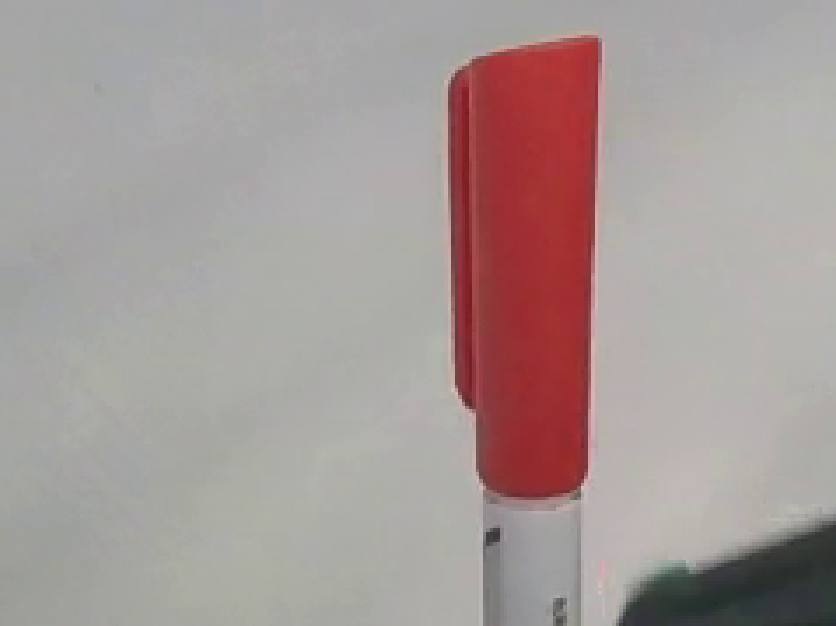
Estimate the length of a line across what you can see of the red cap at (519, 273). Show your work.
Actual size ≈ 4.0 cm
Endpoints: (512, 494), (527, 50)
Size in pixels = √((527 − 512)² + (494 − 50)²) = 444 px
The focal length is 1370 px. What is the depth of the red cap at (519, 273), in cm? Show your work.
Depth = focal length × actual size ÷ size in pixels = 1370 × 4.0 ÷ 444 = 12.3 cm
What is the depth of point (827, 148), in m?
0.51
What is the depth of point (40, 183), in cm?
33.4
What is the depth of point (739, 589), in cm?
14.8
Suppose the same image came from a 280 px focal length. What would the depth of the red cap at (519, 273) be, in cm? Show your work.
Depth = focal length × actual size ÷ size in pixels = 280 × 4.0 ÷ 444 = 2.5 cm
